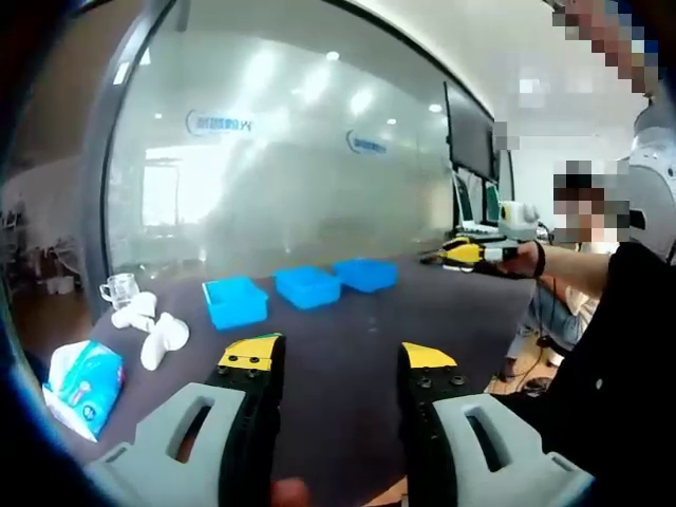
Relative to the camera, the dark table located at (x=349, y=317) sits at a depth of 17 inches.
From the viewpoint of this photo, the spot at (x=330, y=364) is 11 inches away.
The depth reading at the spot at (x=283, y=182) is 30 inches.
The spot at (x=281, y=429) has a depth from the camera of 6 inches.
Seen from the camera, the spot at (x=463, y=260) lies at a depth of 13 inches.
